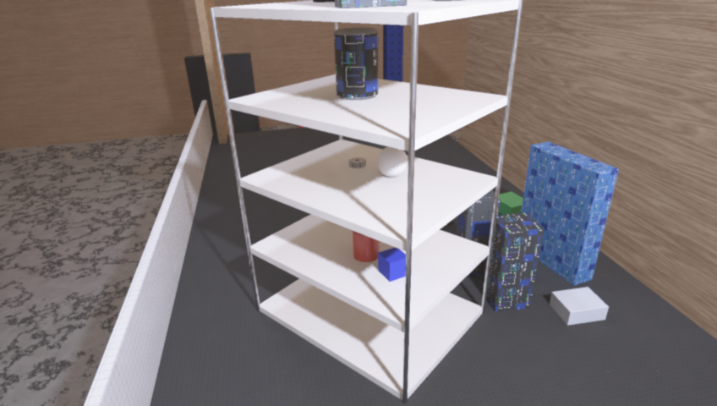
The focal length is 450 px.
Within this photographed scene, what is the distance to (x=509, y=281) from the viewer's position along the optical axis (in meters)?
0.942

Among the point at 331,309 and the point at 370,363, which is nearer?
the point at 370,363

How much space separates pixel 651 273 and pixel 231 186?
1.352 metres

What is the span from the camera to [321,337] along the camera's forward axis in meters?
0.899

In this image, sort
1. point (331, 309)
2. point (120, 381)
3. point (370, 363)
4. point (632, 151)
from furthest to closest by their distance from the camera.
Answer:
point (632, 151)
point (331, 309)
point (370, 363)
point (120, 381)

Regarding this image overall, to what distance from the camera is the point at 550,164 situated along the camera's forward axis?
104.3 centimetres

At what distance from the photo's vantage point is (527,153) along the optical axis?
6.064 feet

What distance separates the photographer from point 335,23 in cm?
94.7

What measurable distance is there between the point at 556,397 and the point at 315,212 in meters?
0.516

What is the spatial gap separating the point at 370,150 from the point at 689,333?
73.8 centimetres

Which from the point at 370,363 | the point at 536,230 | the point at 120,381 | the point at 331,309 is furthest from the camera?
the point at 331,309

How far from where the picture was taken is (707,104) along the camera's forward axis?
3.526ft

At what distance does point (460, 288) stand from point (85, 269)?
2093 mm

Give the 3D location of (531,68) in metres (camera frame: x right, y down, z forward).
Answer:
(0.667, -0.517, 1.751)

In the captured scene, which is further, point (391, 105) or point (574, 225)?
point (574, 225)

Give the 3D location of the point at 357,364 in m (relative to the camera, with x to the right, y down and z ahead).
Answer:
(-0.002, 0.296, 0.835)

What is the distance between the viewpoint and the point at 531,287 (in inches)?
37.67

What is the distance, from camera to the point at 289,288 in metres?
1.045

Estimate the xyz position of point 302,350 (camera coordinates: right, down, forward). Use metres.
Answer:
(-0.110, 0.288, 0.888)

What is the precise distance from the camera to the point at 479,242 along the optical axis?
1.058m

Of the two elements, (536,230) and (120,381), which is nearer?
(120,381)

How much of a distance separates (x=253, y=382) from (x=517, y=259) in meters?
0.561

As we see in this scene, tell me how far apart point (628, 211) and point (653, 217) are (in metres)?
0.089
